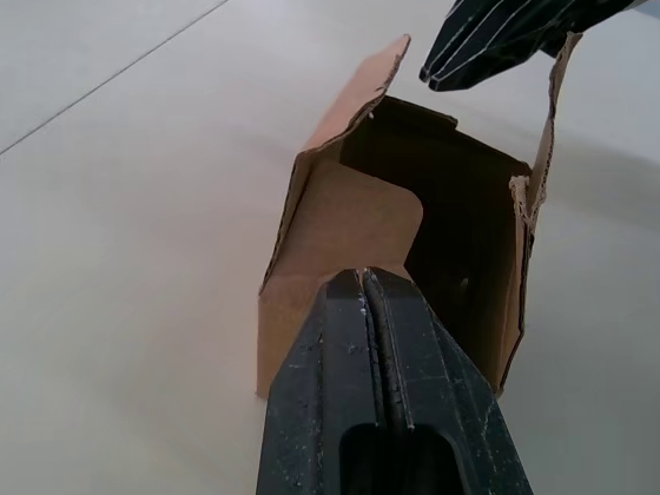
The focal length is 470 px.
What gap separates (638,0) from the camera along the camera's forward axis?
163mm

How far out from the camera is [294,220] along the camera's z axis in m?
0.12

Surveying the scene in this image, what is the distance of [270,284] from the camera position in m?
0.12

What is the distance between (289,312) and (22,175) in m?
0.18

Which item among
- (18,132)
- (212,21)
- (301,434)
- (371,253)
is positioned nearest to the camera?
(301,434)

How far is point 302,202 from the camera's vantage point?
123 mm

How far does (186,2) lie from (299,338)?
36.8cm

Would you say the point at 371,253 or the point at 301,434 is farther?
the point at 371,253

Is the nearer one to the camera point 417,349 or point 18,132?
point 417,349

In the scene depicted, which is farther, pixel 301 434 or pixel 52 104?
pixel 52 104

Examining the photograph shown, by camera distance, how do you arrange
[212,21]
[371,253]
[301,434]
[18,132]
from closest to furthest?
[301,434] → [371,253] → [18,132] → [212,21]

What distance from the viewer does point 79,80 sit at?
272mm

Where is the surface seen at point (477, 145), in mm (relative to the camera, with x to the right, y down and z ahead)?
(50, -35, 159)

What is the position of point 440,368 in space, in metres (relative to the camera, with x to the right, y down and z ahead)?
(0.015, 0.017, 0.065)

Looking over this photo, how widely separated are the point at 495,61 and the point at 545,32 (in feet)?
0.07

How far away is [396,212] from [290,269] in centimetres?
3.1

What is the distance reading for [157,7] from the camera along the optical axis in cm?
34.5

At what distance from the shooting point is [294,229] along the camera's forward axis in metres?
0.12

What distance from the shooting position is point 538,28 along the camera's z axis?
145 mm

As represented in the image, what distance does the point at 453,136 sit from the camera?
161 millimetres

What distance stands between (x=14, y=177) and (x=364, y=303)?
0.703 ft

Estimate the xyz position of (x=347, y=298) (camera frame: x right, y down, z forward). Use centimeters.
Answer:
(0.3, 0.9, 7.8)

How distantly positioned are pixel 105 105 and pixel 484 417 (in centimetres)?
27.1
